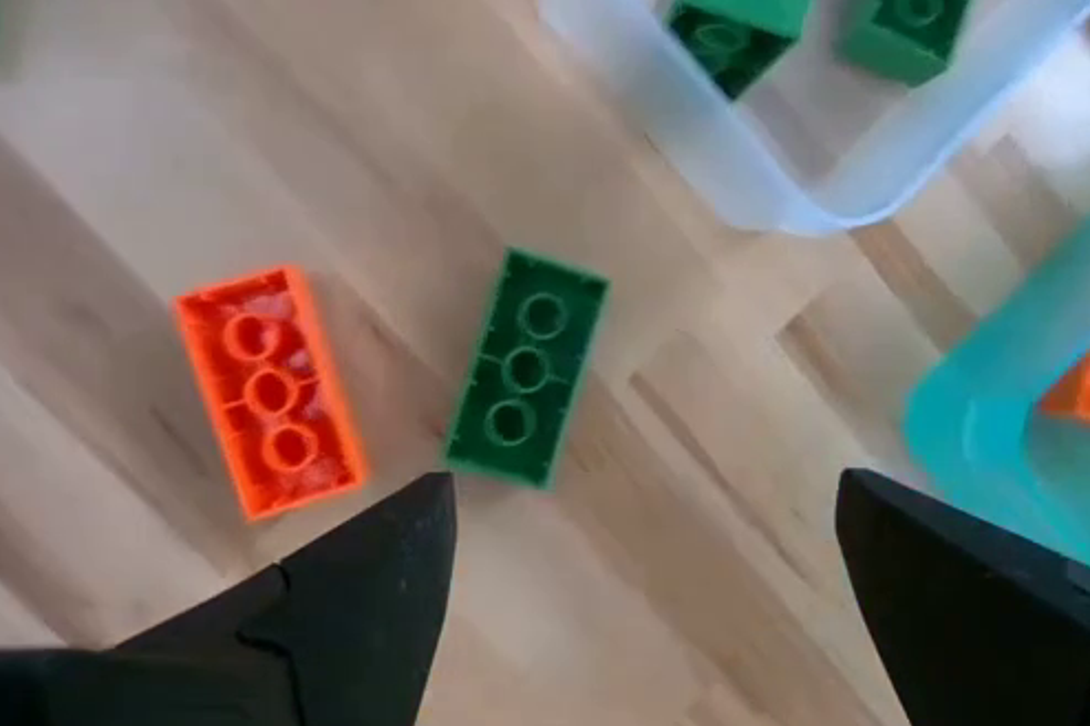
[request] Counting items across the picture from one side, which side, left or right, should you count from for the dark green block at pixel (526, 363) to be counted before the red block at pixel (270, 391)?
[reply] right
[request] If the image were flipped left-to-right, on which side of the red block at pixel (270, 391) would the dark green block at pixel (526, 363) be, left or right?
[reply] left
